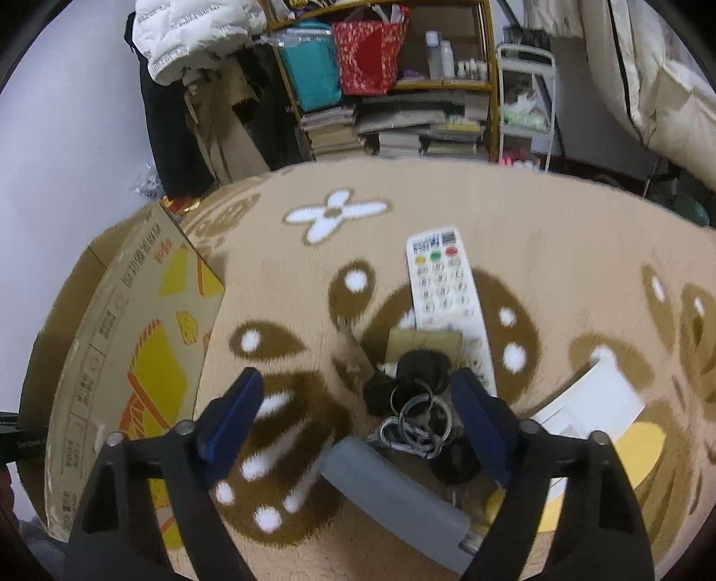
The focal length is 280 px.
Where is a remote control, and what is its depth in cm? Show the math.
Position in the image: (443, 286)
Edge pixels: (414, 323), (481, 308)
Size in the image = √((481 - 414)² + (323 - 308)²) = 69 px
Physical size ≈ 4.4 cm
Depth = focal length · physical size / size in the image = 280 · 4.4 / 69 = 17.9 cm
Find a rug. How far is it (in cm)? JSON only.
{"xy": [560, 233], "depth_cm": 20.3}
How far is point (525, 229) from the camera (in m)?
0.21
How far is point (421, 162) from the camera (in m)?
0.32
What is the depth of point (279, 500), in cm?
12.7
